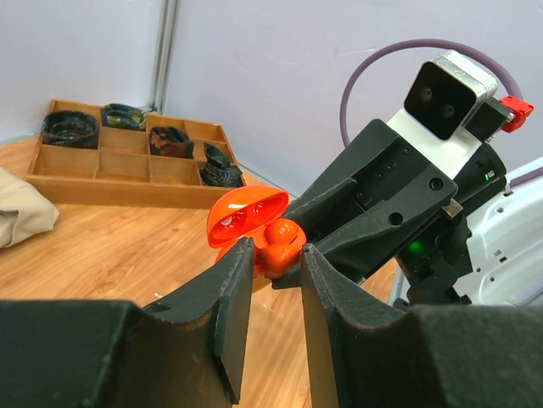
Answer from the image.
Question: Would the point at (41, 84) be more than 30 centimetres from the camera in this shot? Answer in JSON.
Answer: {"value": true}

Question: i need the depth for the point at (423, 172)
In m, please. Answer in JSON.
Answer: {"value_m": 0.200}

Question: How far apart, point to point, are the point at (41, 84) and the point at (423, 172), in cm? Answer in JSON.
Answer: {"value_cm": 70.3}

